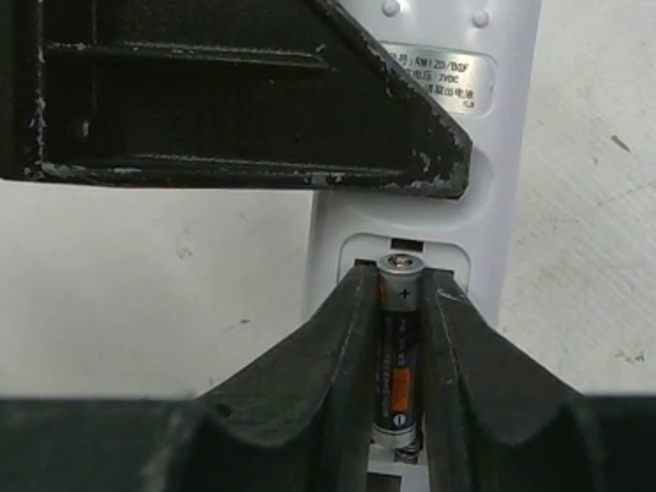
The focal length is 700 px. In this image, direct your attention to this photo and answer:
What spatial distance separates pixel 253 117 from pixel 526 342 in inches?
8.32

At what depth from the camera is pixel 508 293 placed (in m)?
0.319

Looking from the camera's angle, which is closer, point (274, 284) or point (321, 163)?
point (321, 163)

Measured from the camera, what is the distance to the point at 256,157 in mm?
137

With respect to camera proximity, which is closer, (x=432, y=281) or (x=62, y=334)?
(x=432, y=281)

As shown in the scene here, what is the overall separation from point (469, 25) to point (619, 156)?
230 millimetres

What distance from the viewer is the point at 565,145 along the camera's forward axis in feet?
1.138

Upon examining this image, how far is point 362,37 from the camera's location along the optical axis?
0.130 metres

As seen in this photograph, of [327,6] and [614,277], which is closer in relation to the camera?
[327,6]

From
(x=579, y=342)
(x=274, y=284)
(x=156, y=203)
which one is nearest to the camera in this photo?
(x=579, y=342)

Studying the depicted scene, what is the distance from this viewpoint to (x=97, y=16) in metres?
0.133

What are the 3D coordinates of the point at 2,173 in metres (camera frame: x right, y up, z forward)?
(-0.057, 0.013, 0.129)

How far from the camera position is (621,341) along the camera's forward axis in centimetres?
29.7

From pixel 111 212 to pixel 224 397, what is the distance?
1.078 ft

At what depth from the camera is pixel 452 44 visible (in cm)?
14.0

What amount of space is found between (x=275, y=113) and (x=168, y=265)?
0.808 feet

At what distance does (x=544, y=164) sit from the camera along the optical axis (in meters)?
0.345

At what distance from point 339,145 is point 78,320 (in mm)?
268

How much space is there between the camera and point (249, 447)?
1.73 inches

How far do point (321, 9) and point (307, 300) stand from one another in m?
0.063

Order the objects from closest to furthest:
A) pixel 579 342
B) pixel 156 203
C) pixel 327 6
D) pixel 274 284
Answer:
pixel 327 6
pixel 579 342
pixel 274 284
pixel 156 203

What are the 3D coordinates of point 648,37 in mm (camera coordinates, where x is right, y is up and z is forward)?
(180, 117, 366)

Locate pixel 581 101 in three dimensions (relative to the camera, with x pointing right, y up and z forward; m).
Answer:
(0.136, 0.078, 0.357)
